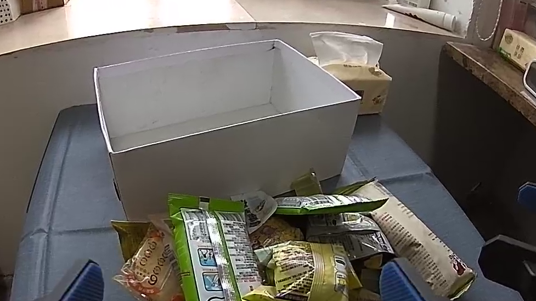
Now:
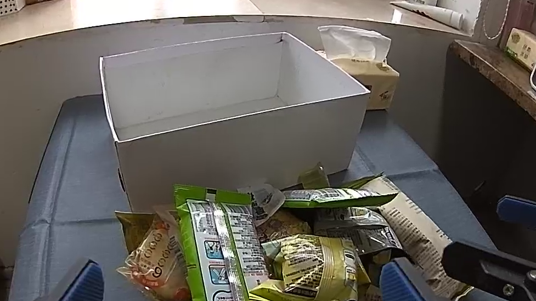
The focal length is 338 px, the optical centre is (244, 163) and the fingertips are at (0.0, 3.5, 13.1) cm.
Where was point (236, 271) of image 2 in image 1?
[229, 277]
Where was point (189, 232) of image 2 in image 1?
[183, 240]
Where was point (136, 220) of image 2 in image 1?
[132, 228]
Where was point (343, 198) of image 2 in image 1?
[333, 204]
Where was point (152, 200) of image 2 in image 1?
[147, 209]
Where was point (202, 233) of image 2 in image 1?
[196, 241]
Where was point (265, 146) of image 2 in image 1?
[257, 154]
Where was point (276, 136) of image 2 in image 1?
[269, 144]
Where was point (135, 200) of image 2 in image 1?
[130, 209]
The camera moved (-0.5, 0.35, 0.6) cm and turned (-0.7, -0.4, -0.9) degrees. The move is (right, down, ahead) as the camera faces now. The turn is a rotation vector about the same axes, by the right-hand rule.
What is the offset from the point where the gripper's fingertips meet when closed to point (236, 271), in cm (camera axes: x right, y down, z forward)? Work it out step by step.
Match in image 1: (229, 277)
Lens distortion: small
Without the rotation = (229, 277) rotated by (0.7, 0.4, 0.9) degrees = (230, 272)
Parallax in x = 230 - 236 = -6 px, too small to triangulate
Depth ≈ 25.5 cm
Right of the camera ≈ -0.6 cm
Down from the camera ≈ 8.4 cm
From the fingertips = (right, down, depth) - fingertips = (-0.6, 8.4, 25.5) - (0.0, 3.5, 13.1) = (-0.6, 4.9, 12.4) cm
Between the fingers? no
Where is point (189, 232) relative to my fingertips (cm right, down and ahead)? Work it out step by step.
Match in image 1: (183, 240)
Lens distortion: small
Without the rotation = (183, 240) rotated by (0.7, 0.4, 0.9) degrees = (184, 235)
Parallax in x = 184 - 189 = -5 px, too small to triangulate
Depth ≈ 26.8 cm
Right of the camera ≈ -4.5 cm
Down from the camera ≈ 5.6 cm
From the fingertips = (right, down, depth) - fingertips = (-4.5, 5.6, 26.8) - (0.0, 3.5, 13.1) = (-4.5, 2.1, 13.7) cm
Between the fingers? no
